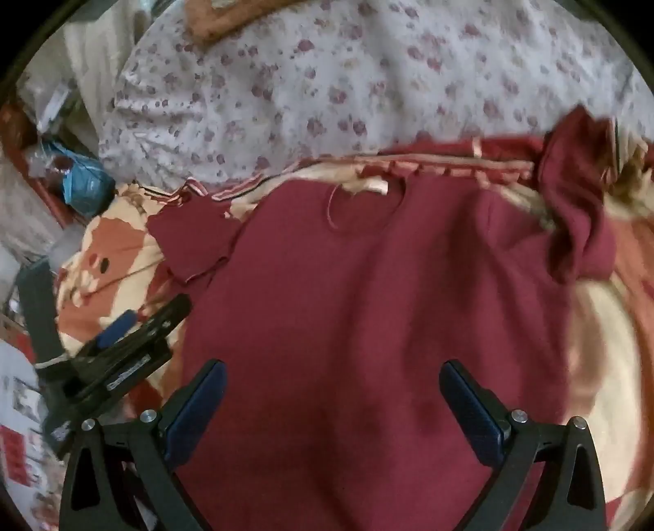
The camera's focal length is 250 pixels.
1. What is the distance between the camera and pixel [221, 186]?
Approximately 42.3 cm.
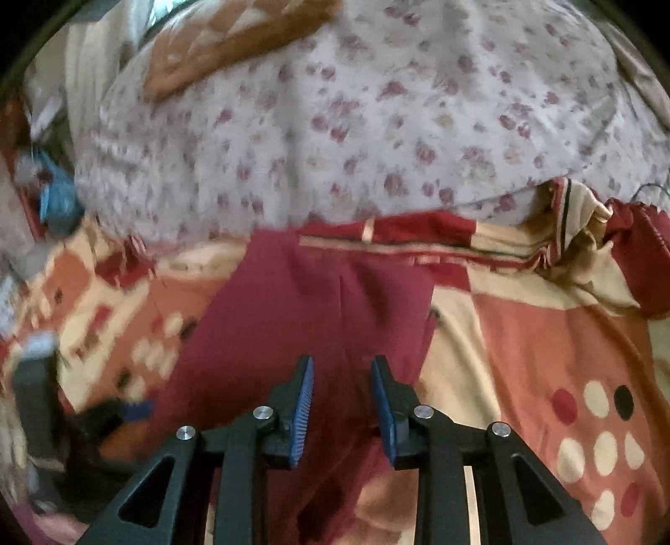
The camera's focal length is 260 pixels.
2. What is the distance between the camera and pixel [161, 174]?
Approximately 38.3 cm.
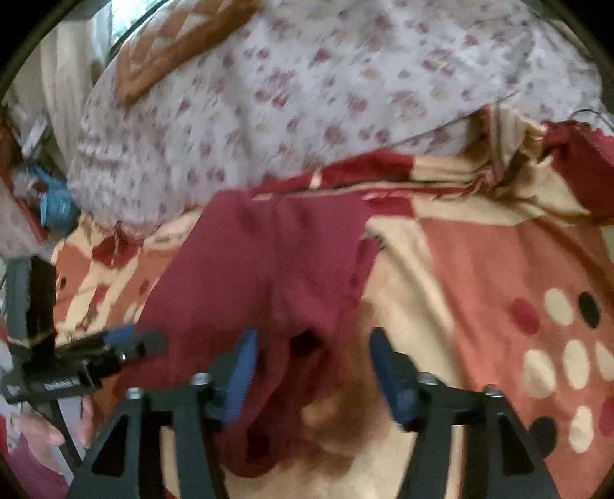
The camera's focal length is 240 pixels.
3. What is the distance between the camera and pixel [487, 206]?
Approximately 21.9 cm.
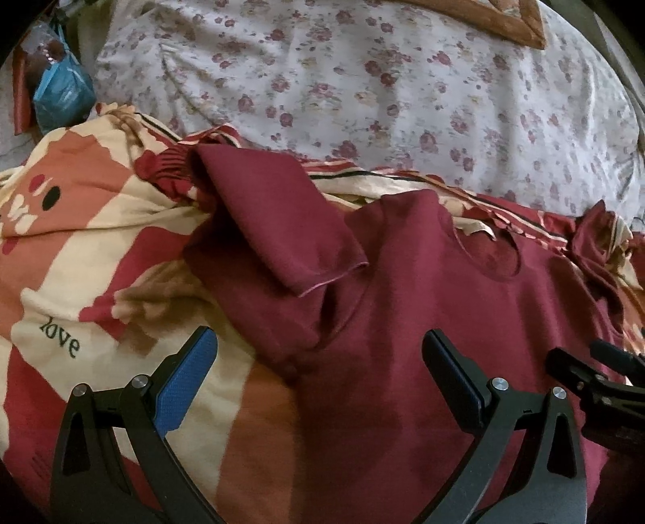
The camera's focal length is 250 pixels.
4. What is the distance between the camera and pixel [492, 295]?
Approximately 18.2 cm.
